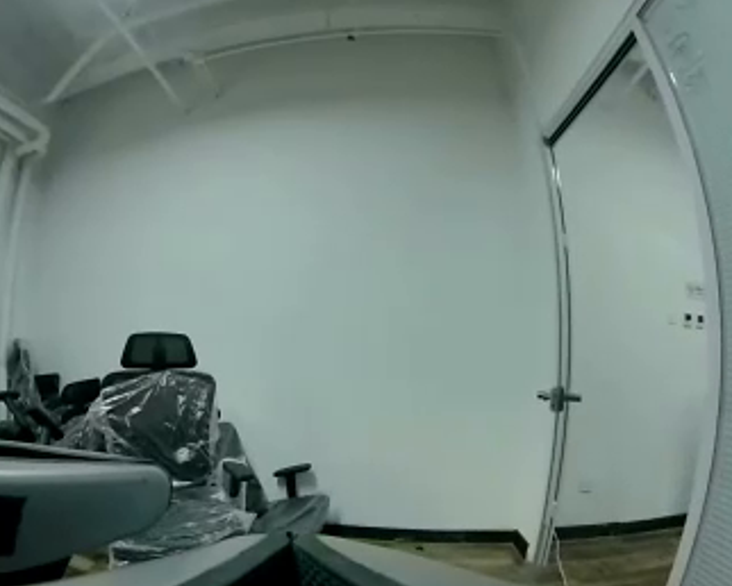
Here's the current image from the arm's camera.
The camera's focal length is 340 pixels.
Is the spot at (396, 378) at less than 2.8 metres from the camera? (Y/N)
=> Y.
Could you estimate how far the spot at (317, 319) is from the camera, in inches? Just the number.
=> 69.8
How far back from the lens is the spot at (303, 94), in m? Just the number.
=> 2.051
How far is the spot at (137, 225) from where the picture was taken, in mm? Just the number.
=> 1903
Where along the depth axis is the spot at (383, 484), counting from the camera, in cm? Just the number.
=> 159.2
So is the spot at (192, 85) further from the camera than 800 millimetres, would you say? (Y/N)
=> Y.
